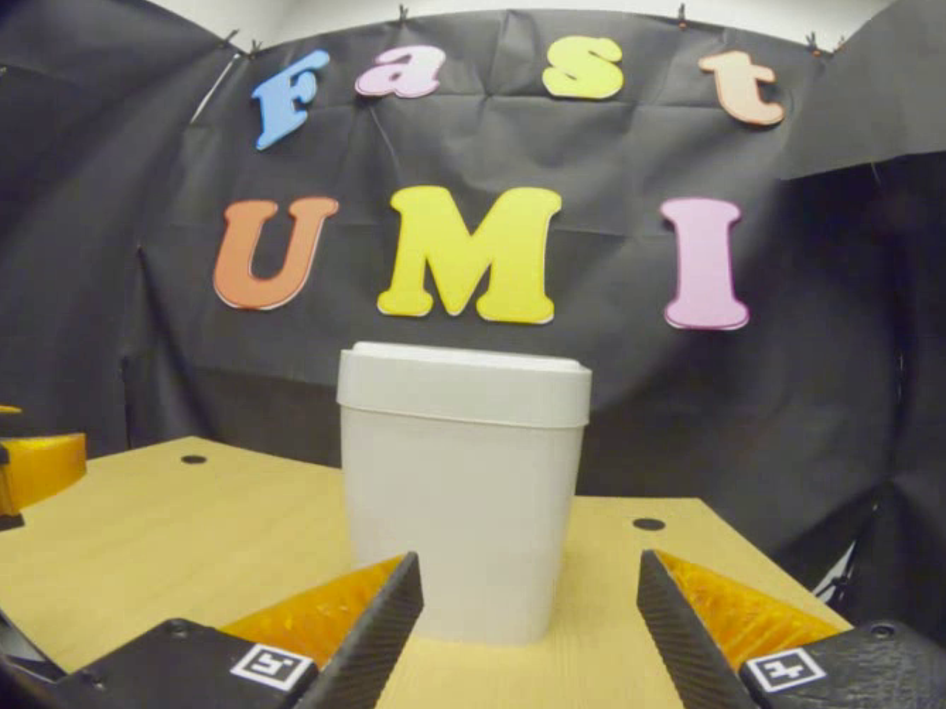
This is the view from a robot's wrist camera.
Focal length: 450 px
From end to end, how long is the white lid at 504,388? Roughly is fine. Write numbers in words.
Answer: Eighteen centimetres.
